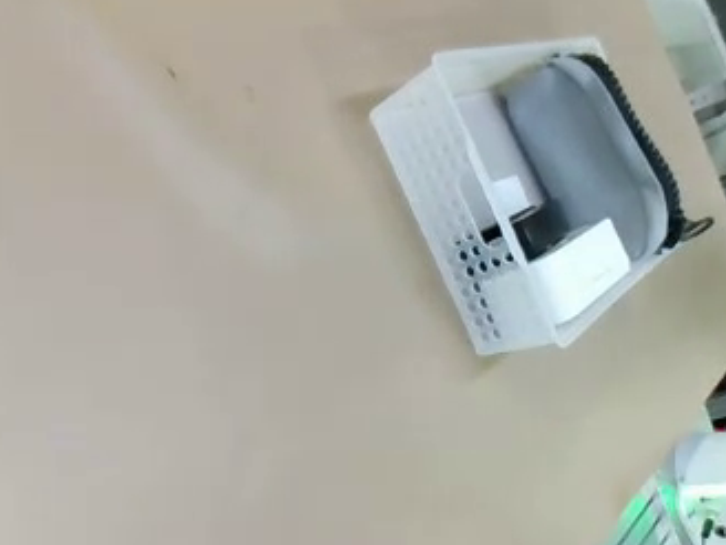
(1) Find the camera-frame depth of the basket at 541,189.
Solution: 70.8 centimetres
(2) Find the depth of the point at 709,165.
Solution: 109.2 centimetres
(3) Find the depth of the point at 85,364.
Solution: 36.8 centimetres
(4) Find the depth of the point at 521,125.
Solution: 69.0 centimetres
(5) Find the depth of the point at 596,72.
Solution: 65.2 centimetres
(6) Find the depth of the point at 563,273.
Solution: 55.8 centimetres
